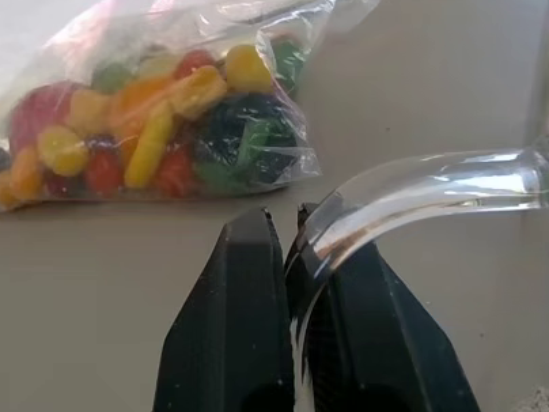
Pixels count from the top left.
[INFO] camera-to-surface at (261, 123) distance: 28.1 centimeters
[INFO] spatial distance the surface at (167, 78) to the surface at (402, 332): 28.0 centimeters
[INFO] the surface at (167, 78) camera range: 31.9 centimeters
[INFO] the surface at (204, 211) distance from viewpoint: 29.1 centimeters
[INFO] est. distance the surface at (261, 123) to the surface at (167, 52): 12.6 centimeters
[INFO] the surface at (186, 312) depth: 7.2 centimeters
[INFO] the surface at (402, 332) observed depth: 6.8 centimeters
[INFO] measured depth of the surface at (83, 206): 33.2 centimeters
